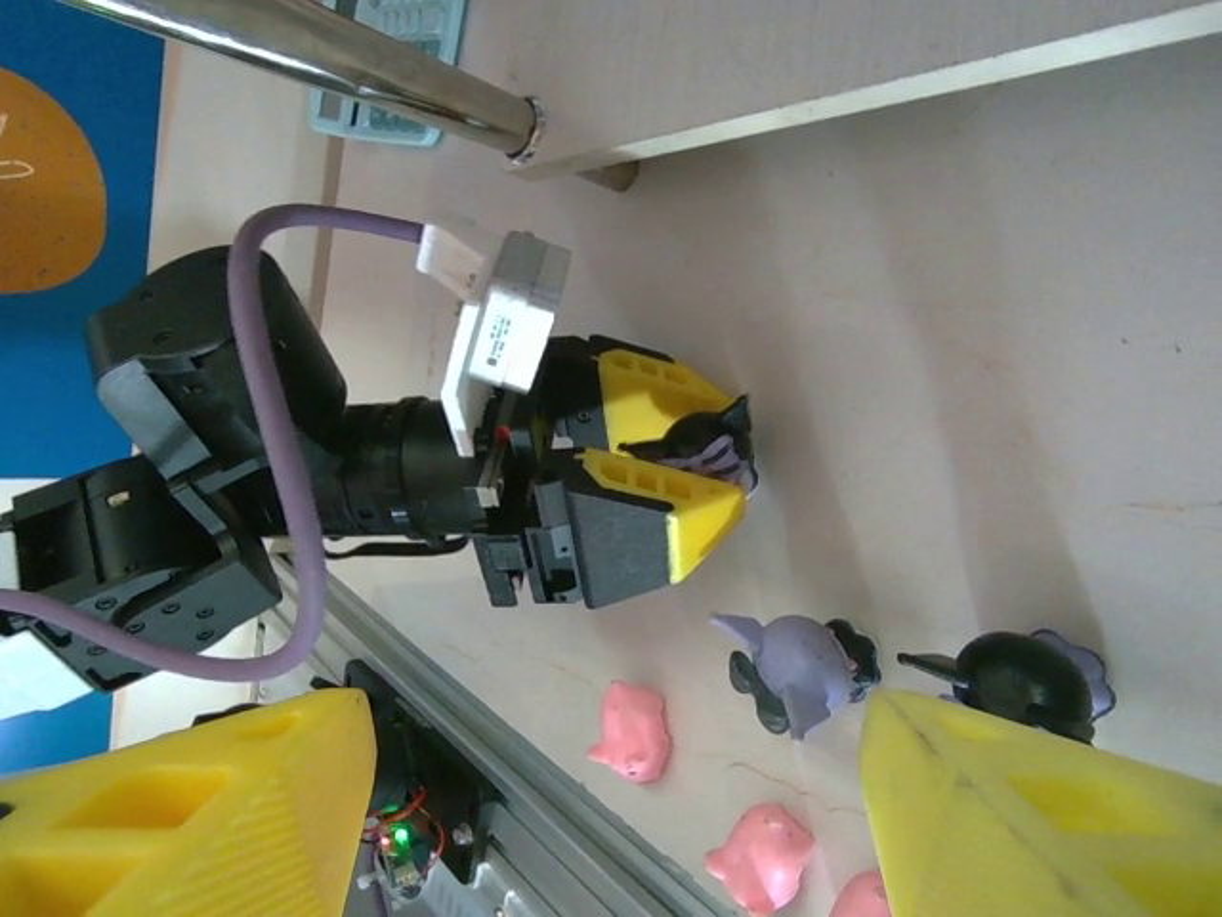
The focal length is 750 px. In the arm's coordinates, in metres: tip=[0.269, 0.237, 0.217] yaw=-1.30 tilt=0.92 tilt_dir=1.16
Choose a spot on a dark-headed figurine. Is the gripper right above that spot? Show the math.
Dark-headed figurine: pixel (1022, 679)
Spot straight below the gripper: (1081, 592)
Offset right in the image: about -0.005 m
Offset up in the image: about -0.021 m
Image right, in the arm's axes = (cos(yaw), sin(yaw)) = (cos(-1.30), sin(-1.30)) = (0.267, -0.964)
Image up, in the arm's axes = (-sin(yaw), cos(yaw)) = (0.964, 0.267)
Move = offset right * image right + offset up * image up = -0.005 * (0.267, -0.964) + (-0.021) * (0.964, 0.267) = (-0.022, -0.001) m
Goal = tip + move = (0.269, 0.237) + (-0.022, -0.001) = (0.247, 0.236) m
Distance to move = sqrt((-0.022)^2 + (-0.001)^2) = 0.022 m
Lined up (within 0.02 m)? 0.022 >= 0.02, so no
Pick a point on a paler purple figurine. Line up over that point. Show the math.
Paler purple figurine: pixel (804, 669)
Spot straight below the gripper: (1081, 592)
Offset right in the image: about -0.071 m
Offset up in the image: about -0.029 m
Image right, in the arm's axes = (cos(yaw), sin(yaw)) = (cos(-1.30), sin(-1.30)) = (0.267, -0.964)
Image up, in the arm's axes = (-sin(yaw), cos(yaw)) = (0.964, 0.267)
Move = offset right * image right + offset up * image up = -0.071 * (0.267, -0.964) + (-0.029) * (0.964, 0.267) = (-0.047, 0.061) m
Goal = tip + move = (0.269, 0.237) + (-0.047, 0.061) = (0.222, 0.298) m
Distance to move = sqrt((-0.047)^2 + 0.061^2) = 0.077 m
Lined up before moving (within 0.02 m)? 0.077 >= 0.02, so no
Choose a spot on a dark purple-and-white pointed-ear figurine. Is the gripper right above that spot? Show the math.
Dark purple-and-white pointed-ear figurine: pixel (718, 446)
Spot straight below the gripper: (1081, 592)
Offset right in the image: about -0.108 m
Offset up in the image: about 0.049 m
Image right, in the arm's axes = (cos(yaw), sin(yaw)) = (cos(-1.30), sin(-1.30)) = (0.267, -0.964)
Image up, in the arm's axes = (-sin(yaw), cos(yaw)) = (0.964, 0.267)
Move = offset right * image right + offset up * image up = -0.108 * (0.267, -0.964) + 0.049 * (0.964, 0.267) = (0.018, 0.117) m
Goal = tip + move = (0.269, 0.237) + (0.018, 0.117) = (0.287, 0.354) m
Distance to move = sqrt(0.018^2 + 0.117^2) = 0.118 m
Lined up (within 0.02 m)? 0.118 >= 0.02, so no
